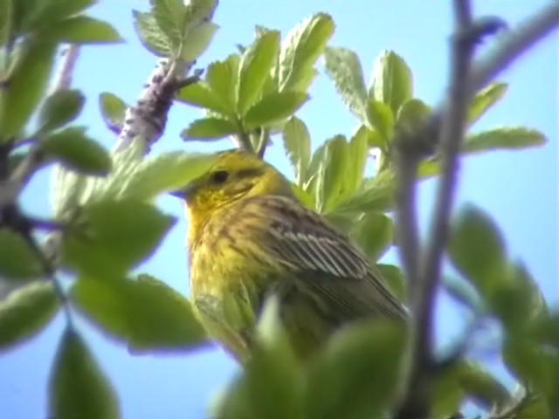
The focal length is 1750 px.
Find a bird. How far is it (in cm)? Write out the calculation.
Location: (272, 261)
Edges: (182, 188), (401, 320)
Size in the image = sqrt((401 - 182)^2 + (320 - 188)^2) = 256 px
Real size ≈ 9.0 cm
Distance from the camera = focal length * real size / size in the image = 1750 * 9.0 / 256 = 61.5 cm
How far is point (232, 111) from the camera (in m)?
0.432
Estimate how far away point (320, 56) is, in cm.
47.6
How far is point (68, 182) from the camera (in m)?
0.345
